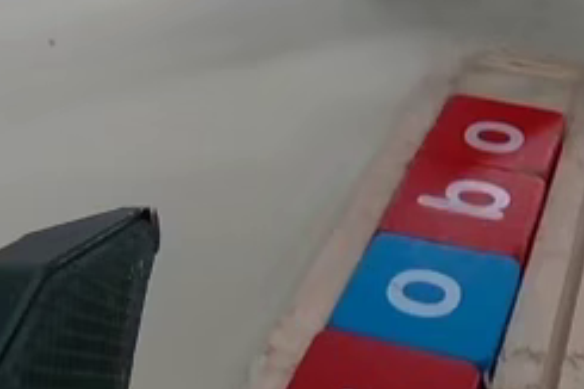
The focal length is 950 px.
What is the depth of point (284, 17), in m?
0.326
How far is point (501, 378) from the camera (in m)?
0.179
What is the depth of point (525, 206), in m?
0.217
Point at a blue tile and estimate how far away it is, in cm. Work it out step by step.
Position in the image: (427, 297)
Edge pixels: (356, 274), (507, 316)
Apparent span = sqrt((507 - 356)**2 + (316 - 274)**2) = 157 px
Real span ~ 3.2 cm
Distance = focal length * real span / apparent span = 950 * 3.2 / 157 = 19.4 cm
